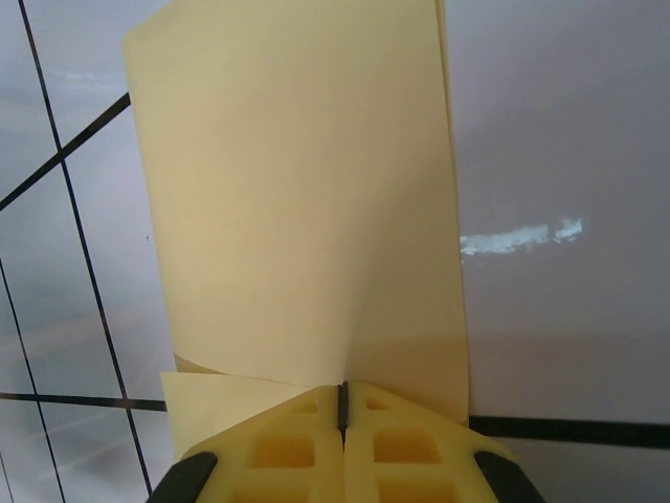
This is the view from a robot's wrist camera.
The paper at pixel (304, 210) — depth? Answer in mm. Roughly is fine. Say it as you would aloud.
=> ninety-five millimetres
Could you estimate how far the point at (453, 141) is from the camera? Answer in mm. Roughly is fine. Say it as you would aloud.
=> seventy-three millimetres
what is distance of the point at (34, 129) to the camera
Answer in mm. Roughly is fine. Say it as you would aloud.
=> one hundred sixty-nine millimetres
